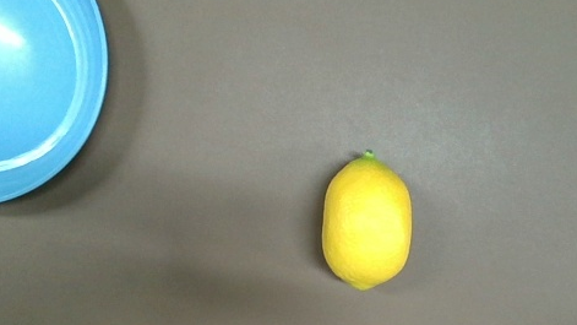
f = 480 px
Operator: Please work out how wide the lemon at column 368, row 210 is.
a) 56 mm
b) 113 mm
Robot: a) 56 mm
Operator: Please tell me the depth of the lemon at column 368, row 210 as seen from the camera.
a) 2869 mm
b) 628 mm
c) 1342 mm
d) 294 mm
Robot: d) 294 mm
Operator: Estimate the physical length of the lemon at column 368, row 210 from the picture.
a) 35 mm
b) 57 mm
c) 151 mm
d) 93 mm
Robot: d) 93 mm
